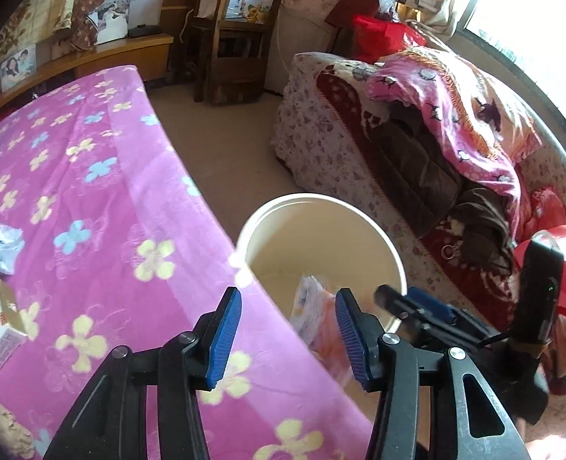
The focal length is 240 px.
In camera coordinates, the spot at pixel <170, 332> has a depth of 14.2 cm.
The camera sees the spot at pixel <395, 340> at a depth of 7.2 cm.
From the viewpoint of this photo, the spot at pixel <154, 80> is 113.4 cm away.
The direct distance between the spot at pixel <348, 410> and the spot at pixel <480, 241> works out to 49.5 cm.
